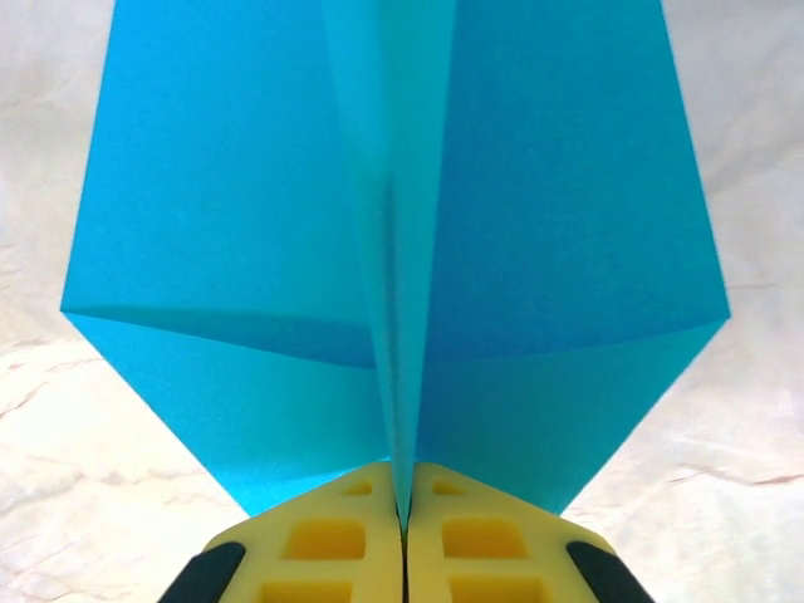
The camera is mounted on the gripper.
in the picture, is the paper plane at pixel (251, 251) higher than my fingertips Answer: yes
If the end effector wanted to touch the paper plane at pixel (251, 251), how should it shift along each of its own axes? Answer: 1.1 inches left, then 1.6 inches up, then 0.7 inches forward
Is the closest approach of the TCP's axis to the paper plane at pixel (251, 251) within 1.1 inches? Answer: no
